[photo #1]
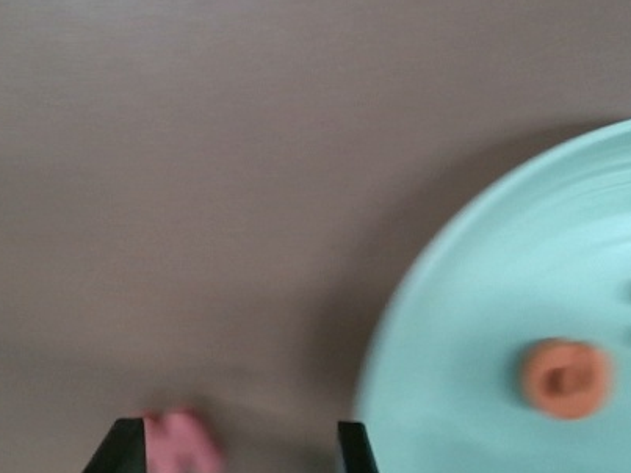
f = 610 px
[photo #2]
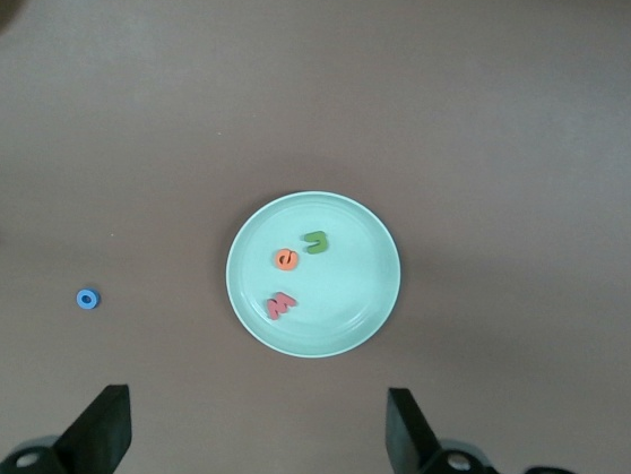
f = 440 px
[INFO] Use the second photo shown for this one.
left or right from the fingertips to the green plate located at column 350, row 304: Right
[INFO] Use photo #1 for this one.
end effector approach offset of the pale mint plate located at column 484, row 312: 3.4 cm
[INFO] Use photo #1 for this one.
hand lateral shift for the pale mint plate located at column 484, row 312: Right 7.6 cm
